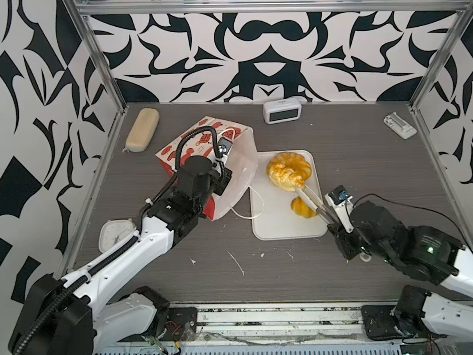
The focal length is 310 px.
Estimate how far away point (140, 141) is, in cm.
107.1
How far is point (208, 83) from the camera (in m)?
1.203
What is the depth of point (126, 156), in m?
1.077
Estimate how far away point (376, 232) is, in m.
0.546
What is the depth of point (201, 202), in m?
0.643
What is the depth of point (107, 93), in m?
1.193
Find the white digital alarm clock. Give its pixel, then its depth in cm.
(275, 111), 112.4 cm
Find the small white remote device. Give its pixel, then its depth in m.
(398, 125), 1.149 m
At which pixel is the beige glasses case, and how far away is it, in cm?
(145, 121), 112.3 cm
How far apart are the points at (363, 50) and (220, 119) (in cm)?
56.3
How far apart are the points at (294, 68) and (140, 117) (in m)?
0.596
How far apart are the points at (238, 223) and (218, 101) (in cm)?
54.1
